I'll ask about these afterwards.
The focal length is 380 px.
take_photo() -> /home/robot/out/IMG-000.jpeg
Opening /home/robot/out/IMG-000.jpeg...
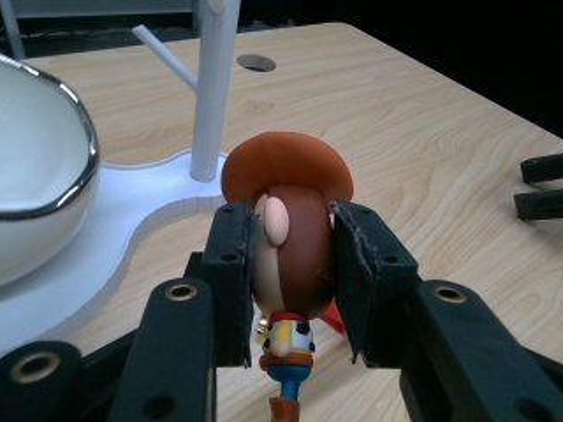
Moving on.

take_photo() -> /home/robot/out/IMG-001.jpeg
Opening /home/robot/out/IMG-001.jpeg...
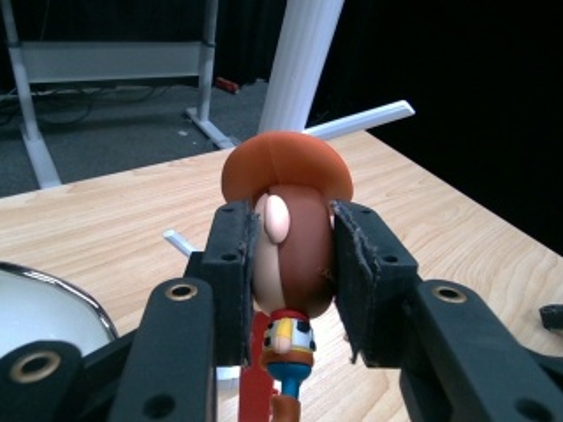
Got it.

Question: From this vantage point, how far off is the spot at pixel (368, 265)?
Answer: 7.9 centimetres

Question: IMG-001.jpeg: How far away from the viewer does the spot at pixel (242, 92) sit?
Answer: 233.7 centimetres

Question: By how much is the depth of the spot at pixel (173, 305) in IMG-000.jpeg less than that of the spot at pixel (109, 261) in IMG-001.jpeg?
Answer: 26.9 centimetres

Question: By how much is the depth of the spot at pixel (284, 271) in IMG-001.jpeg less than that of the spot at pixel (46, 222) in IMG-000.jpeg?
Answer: 7.3 centimetres

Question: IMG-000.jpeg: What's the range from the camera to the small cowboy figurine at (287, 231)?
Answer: 9.6 centimetres

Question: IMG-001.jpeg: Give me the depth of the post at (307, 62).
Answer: 14.9 centimetres

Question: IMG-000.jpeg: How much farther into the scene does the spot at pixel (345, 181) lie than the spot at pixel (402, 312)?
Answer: 3.4 centimetres

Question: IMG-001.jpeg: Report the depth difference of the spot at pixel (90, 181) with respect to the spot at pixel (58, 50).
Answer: -94.3 centimetres

